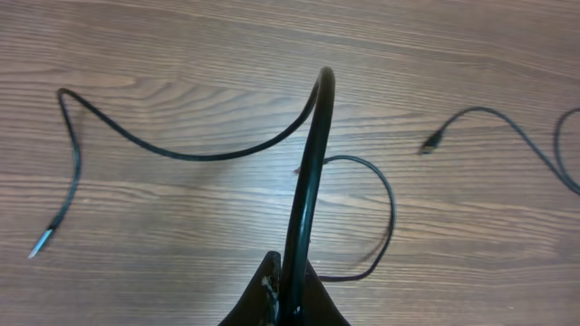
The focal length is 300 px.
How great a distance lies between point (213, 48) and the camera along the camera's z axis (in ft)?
1.202

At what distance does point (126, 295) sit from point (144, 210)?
0.306 feet

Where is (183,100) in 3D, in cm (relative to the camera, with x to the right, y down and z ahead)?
(-12.9, -7.6, 35.3)

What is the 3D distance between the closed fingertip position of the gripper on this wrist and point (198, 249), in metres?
0.272

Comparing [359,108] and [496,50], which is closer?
[359,108]

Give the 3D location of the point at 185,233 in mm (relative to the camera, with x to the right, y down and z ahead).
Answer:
(-121, 80, 337)

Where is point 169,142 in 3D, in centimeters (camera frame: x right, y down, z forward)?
(-14.2, -2.5, 34.5)

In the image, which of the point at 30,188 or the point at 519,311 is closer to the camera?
the point at 30,188

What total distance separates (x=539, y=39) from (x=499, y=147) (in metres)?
0.199

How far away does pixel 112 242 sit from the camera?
32.2 centimetres

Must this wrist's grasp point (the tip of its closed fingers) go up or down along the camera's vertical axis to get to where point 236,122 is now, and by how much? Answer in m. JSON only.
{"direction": "up", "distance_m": 0.084}

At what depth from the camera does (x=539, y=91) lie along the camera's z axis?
453 mm

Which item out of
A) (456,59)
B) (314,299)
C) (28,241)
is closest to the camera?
(314,299)

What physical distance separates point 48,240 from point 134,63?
216mm

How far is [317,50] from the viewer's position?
1.286 ft

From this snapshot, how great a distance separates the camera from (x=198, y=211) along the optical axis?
34.2cm

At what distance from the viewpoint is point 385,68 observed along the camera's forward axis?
1.338 feet

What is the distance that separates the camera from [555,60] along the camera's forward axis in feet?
1.528

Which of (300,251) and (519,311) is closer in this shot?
(300,251)

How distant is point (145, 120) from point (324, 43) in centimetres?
24.8

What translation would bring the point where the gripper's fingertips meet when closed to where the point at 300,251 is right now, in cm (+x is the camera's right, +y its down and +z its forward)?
(0.3, -1.2, -2.3)

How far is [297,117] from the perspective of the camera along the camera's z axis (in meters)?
0.377

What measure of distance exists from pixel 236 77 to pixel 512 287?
473mm

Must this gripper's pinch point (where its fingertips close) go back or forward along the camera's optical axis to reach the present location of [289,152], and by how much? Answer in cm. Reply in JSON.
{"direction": "forward", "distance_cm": 27.4}

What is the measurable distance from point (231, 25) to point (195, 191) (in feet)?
0.701

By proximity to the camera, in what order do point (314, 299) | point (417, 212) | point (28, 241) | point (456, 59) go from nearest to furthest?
point (314, 299) < point (28, 241) < point (417, 212) < point (456, 59)

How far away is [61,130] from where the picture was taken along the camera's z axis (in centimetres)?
32.5
